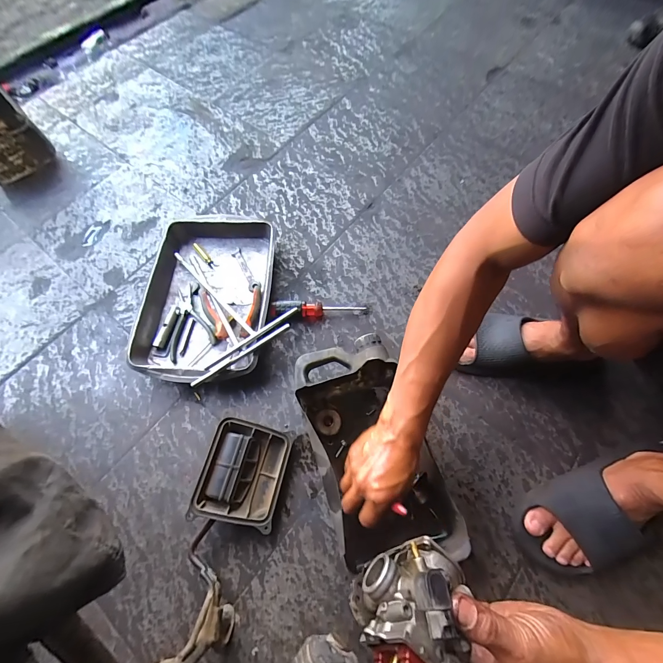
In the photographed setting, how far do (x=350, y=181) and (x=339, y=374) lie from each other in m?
0.46

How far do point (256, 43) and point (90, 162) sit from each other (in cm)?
59.0

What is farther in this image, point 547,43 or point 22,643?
point 547,43

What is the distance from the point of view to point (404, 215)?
2.317 feet

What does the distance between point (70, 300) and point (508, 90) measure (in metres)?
1.20

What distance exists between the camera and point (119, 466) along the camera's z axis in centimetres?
54.1

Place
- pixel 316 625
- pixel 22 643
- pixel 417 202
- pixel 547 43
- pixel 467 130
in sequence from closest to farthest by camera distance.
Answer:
pixel 22 643 < pixel 316 625 < pixel 417 202 < pixel 467 130 < pixel 547 43

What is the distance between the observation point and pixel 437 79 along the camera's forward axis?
0.86 metres

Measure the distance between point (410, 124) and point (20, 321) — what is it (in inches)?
39.02

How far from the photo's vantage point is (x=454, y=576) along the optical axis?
277 millimetres

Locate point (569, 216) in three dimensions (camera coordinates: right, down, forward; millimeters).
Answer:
(190, -91, 252)

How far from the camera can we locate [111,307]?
0.66 m

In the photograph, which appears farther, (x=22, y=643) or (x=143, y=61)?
(x=143, y=61)

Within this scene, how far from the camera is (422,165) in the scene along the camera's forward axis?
2.468ft

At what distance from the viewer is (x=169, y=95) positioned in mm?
880

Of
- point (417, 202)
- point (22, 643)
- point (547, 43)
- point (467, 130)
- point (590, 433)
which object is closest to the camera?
point (22, 643)

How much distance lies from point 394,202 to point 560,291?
0.49m

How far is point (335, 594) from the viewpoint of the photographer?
0.46 m

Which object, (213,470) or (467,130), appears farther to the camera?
(467,130)

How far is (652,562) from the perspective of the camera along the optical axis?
45.6 cm

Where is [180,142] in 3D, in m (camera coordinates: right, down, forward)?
(-0.392, -0.490, 0.822)

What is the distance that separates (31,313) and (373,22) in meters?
1.23

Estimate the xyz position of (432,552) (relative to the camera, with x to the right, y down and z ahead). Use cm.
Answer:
(9.1, 19.9, 28.4)
